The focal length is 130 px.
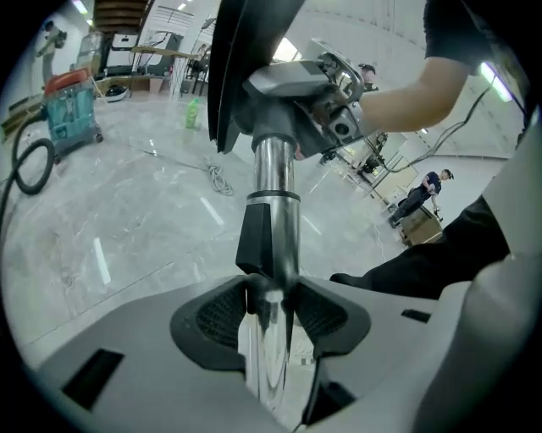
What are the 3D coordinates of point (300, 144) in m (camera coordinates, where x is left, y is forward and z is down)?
(-0.039, 0.148, -0.089)

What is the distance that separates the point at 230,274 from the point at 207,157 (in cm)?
63.2

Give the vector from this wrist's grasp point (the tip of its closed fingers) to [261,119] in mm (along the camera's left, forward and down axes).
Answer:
(15, -12, -137)

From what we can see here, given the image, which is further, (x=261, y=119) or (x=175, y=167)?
(x=175, y=167)

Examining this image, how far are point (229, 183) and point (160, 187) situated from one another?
303 mm

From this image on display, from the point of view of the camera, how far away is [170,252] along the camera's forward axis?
29.7 centimetres

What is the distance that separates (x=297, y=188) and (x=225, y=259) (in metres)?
0.704

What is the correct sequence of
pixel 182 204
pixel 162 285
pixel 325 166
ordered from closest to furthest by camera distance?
pixel 162 285 < pixel 182 204 < pixel 325 166

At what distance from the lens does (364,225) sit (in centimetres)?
110.2

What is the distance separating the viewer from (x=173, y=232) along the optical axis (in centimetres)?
33.5

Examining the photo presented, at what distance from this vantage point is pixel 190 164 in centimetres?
55.8

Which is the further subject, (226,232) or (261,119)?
(226,232)

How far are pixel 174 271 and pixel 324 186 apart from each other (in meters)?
1.319

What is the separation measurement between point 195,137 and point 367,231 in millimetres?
1650

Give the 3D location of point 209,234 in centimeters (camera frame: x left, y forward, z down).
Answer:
(19.4, 39.1, 6.6)

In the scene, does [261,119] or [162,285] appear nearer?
[261,119]

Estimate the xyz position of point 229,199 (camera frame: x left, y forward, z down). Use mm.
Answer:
(169, 534, -66)

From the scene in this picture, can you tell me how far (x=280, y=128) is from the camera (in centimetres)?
9.4

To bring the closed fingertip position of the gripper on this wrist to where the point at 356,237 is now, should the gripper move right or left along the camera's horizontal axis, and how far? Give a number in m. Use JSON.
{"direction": "right", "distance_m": 0.653}

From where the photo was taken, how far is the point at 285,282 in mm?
89

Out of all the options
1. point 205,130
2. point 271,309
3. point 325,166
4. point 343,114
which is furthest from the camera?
point 325,166

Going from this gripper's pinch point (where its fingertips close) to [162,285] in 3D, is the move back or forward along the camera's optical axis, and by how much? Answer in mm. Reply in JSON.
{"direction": "forward", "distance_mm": 126}

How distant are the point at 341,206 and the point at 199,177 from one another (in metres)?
1.134

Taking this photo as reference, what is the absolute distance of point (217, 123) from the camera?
11.8cm

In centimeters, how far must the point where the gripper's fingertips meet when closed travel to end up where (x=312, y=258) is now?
47.6

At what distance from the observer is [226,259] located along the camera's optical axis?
1.200 ft

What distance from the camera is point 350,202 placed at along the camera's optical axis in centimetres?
133.0
